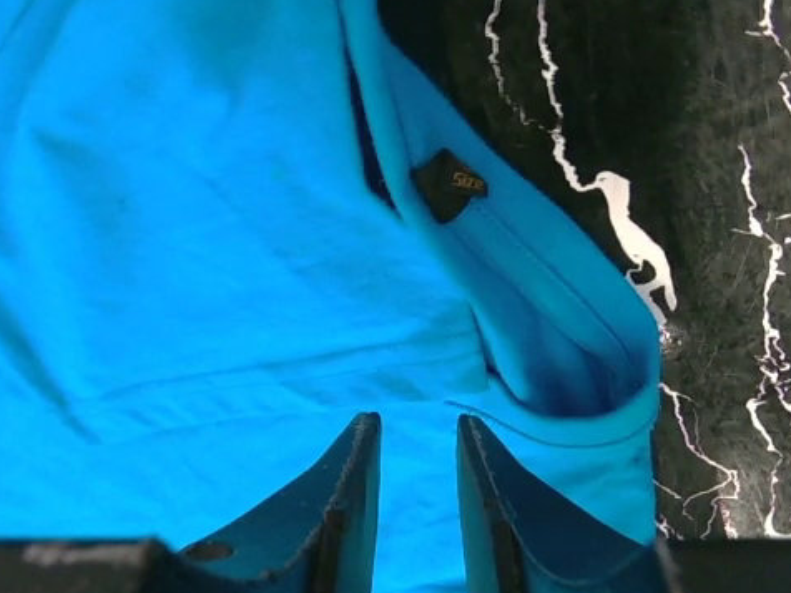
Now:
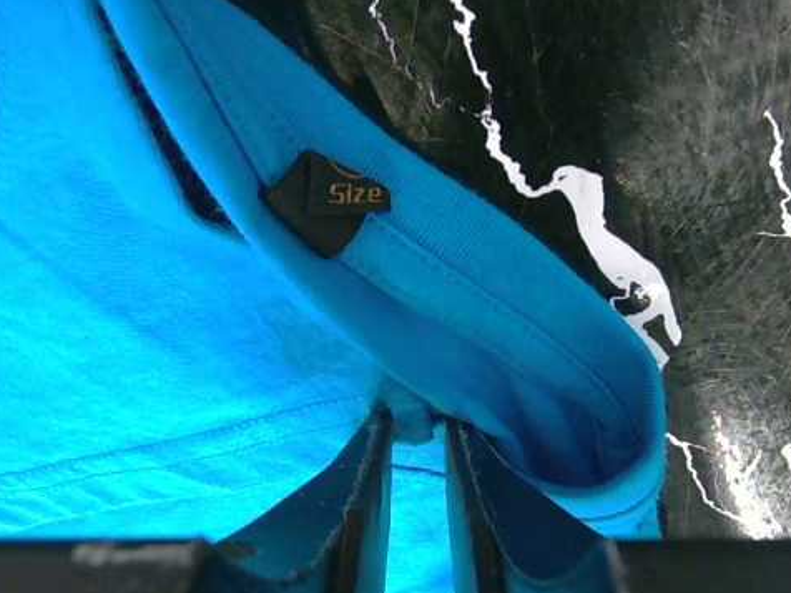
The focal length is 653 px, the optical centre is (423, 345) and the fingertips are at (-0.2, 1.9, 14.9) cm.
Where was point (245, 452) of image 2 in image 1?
[344, 376]
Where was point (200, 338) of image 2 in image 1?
[335, 280]
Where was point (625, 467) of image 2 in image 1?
[626, 404]
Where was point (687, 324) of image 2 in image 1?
[680, 295]
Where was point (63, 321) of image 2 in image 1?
[239, 258]
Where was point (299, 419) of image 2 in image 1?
[392, 353]
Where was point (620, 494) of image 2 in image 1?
[620, 425]
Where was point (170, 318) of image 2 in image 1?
[317, 263]
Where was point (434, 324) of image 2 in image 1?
[503, 281]
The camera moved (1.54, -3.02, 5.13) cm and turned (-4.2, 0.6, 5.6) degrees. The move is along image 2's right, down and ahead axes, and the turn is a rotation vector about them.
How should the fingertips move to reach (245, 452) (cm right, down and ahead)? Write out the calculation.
In image 1: (344, 376)
Lens distortion: small
With the camera's turn undone = (344, 376) rotated by (4.2, -0.6, -5.6) degrees = (338, 336)
Parallax in y = 336 − 452 = -116 px
Pixels from centre = 336 − 345 = -9 px
Depth = (focal length × move down − pixels from centre × move ahead) ÷ parallax = (653 × (-3.02) − (-9) × 5.13) ÷ (-116) = (-1972.06 − (-46.17)) ÷ (-116) = -1925.89 ÷ (-116) = 16.6 cm
Right of the camera = (x − centre x) × depth ÷ focal length = (245 − 423) × 16.6 ÷ 653 = -4.5 cm
Down from the camera = (y − centre y) × depth ÷ focal length = (452 − 345) × 16.6 ÷ 653 = 2.7 cm
From the fingertips = (right, down, depth) − fingertips = (-4.5, 2.7, 16.6) − (-0.2, 1.9, 14.9) = (-4.3, 0.8, 1.7) cm
Between the fingers? maybe
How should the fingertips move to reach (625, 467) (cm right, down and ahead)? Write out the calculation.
In image 1: (626, 404)
Lens distortion: small
With the camera's turn undone = (626, 404) rotated by (4.2, -0.6, -5.6) degrees = (620, 336)
Parallax in y = 336 − 467 = -131 px
Pixels from centre = 336 − 345 = -9 px
Depth = (focal length × move down − pixels from centre × move ahead) ÷ parallax = (653 × (-3.02) − (-9) × 5.13) ÷ (-131) = (-1972.06 − (-46.17)) ÷ (-131) = -1925.89 ÷ (-131) = 14.7 cm
Right of the camera = (x − centre x) × depth ÷ focal length = (625 − 423) × 14.7 ÷ 653 = 4.5 cm
Down from the camera = (y − centre y) × depth ÷ focal length = (467 − 345) × 14.7 ÷ 653 = 2.7 cm
From the fingertips = (right, down, depth) − fingertips = (4.5, 2.7, 14.7) − (-0.2, 1.9, 14.9) = (4.7, 0.8, -0.2) cm
Between the fingers? maybe
